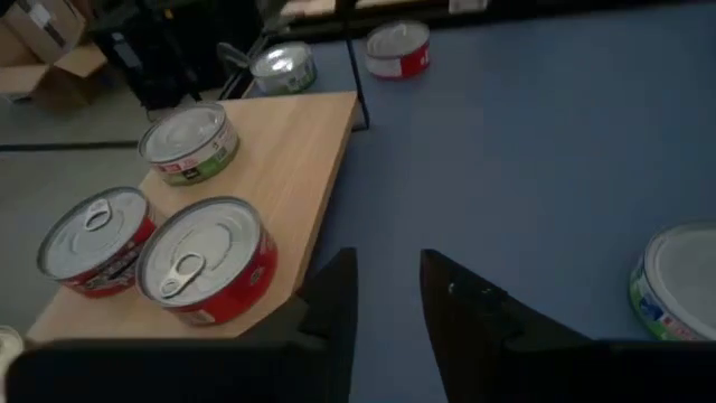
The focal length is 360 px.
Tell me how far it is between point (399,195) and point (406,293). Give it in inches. Around 3.8in
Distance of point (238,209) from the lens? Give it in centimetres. Around 25.5cm
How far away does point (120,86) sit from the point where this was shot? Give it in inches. Around 109.3in
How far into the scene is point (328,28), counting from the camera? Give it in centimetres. Around 55.9cm
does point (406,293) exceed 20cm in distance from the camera Yes
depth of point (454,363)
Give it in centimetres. Around 7.8cm
